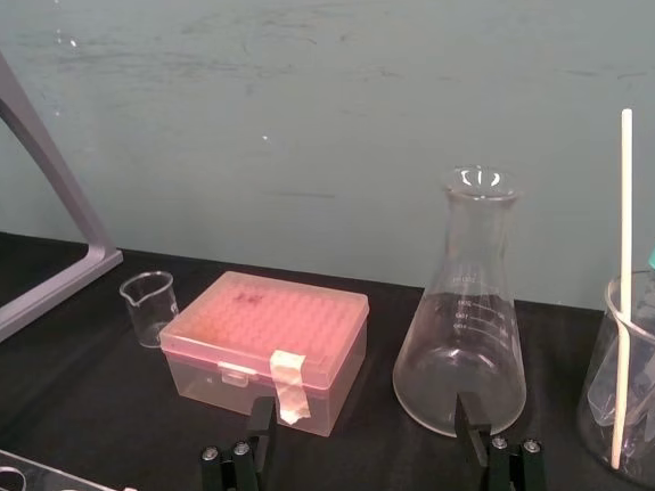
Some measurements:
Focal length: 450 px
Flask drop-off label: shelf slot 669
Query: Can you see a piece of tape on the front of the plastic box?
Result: Yes, there is a piece of tape on the front of the box.
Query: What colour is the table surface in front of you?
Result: The table surface is black.
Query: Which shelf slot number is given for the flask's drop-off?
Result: The flask's drop-off is shelf slot 669.
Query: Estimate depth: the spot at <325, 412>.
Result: around 25.9 cm
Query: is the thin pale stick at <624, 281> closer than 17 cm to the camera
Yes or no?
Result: no
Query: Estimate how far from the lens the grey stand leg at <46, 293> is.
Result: around 40.4 cm
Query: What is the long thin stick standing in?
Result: The stick is standing in a clear glass beaker on the right.
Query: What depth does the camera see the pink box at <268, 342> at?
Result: around 27.5 cm
